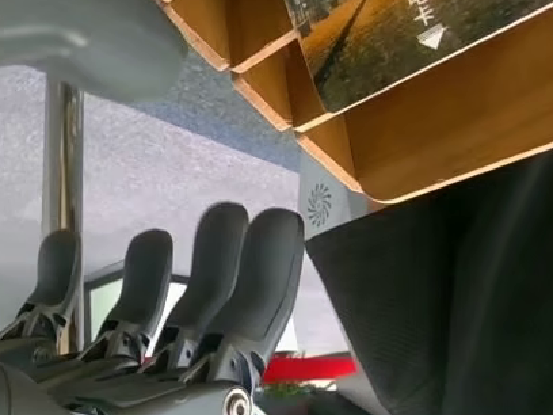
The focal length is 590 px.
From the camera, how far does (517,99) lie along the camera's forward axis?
0.550 ft

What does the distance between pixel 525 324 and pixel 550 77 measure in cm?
53.1

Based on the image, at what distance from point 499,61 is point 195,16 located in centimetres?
8.3

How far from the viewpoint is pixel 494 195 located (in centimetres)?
66.5

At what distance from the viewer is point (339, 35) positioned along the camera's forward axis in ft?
0.45

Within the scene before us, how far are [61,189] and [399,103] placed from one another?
0.85 metres

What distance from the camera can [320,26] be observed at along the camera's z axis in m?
0.14

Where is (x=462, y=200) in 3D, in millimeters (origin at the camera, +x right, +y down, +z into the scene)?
(204, -6, 692)

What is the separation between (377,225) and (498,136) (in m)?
0.52

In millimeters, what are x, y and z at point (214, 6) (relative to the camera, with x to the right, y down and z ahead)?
(-17, -52, 156)

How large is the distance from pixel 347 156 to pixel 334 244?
1.685ft

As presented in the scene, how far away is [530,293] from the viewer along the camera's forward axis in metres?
0.64

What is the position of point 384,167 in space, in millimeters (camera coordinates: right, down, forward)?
(31, -12, 185)

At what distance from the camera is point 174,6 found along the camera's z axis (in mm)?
144

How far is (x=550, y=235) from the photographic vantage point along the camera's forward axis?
65.0 cm

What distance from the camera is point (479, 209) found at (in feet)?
2.21

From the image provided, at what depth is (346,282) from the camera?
69.7 cm
